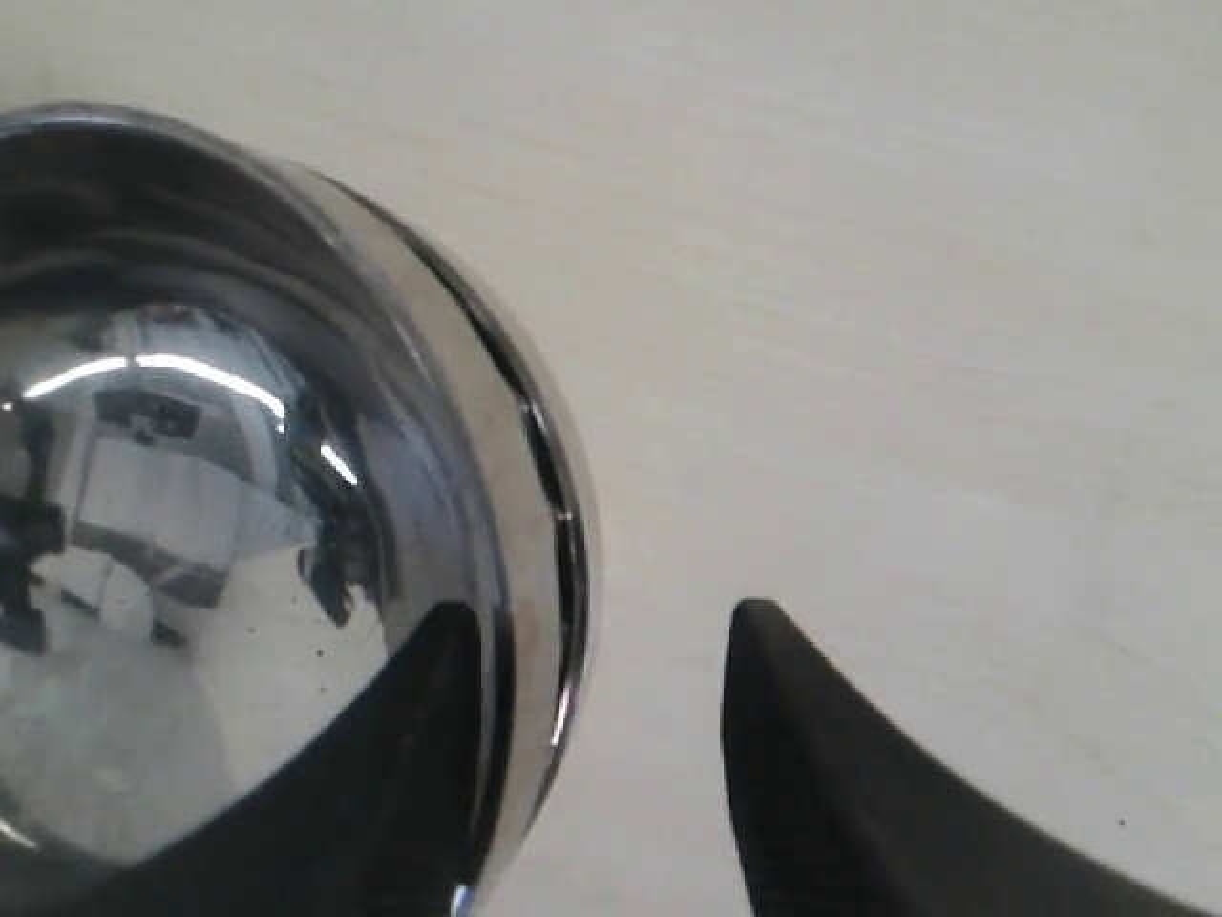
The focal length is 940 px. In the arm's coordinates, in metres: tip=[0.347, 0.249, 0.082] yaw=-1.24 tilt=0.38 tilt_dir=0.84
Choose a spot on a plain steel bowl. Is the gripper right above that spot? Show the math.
Plain steel bowl: at (184, 564)
Going straight down, the gripper lands at: (667, 568)
Error right in the picture: about -0.076 m
Error up in the picture: about 0.006 m
Picture right, in the arm's axes = (cos(yaw), sin(yaw)) = (cos(-1.24), sin(-1.24)) = (0.325, -0.946)
Picture up, in the arm's axes = (-sin(yaw), cos(yaw)) = (0.946, 0.325)
Move = error right * picture right + error up * picture up = -0.076 * (0.325, -0.946) + 0.006 * (0.946, 0.325) = (-0.019, 0.074) m
Target = tip + move = (0.347, 0.249) + (-0.019, 0.074) = (0.328, 0.323) m
Distance to move = sqrt((-0.019)^2 + 0.074^2) = 0.076 m
Lined up (within 0.02 m)? 0.076 >= 0.02, so no
